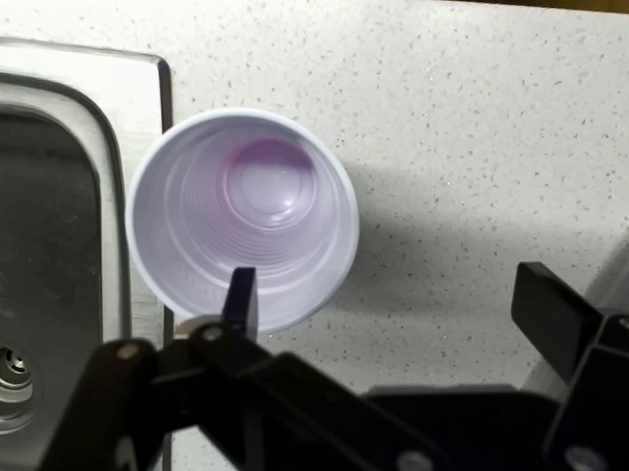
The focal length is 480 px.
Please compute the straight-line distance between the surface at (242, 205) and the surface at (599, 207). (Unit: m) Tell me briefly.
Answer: The straight-line distance between the surface at (242, 205) and the surface at (599, 207) is 0.224 m.
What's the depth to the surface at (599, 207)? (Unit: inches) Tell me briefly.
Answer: Along the camera's viewing axis, the surface at (599, 207) is 12.0 in out.
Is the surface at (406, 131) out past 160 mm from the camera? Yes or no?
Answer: Yes
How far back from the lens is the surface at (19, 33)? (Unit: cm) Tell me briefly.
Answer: The distance between the lens and the surface at (19, 33) is 28.0 cm.
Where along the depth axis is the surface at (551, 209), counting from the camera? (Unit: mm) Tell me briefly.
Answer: The camera sees the surface at (551, 209) at a depth of 306 mm.
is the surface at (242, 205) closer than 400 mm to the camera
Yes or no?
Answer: Yes
